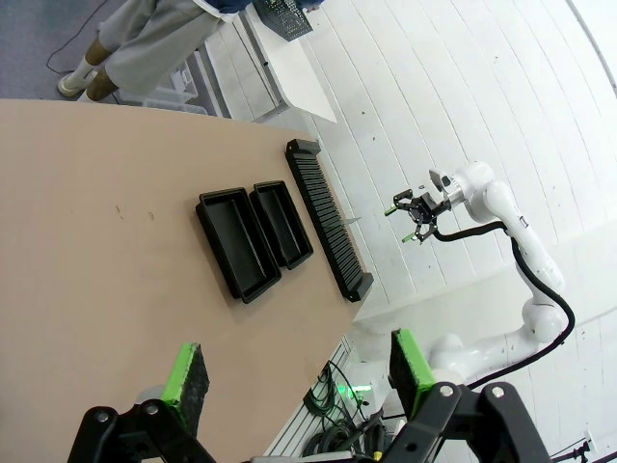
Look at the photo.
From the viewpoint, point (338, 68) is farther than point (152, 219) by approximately 5.4 feet.
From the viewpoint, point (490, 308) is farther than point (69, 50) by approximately 1.7 feet.
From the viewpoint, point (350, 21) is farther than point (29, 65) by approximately 2.9 feet.
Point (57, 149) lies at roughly 1.1 feet from the camera.
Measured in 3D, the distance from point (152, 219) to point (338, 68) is 6.6 feet.
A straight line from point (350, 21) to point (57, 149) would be 7.2 feet long.
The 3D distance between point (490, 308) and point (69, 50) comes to 9.1 feet.
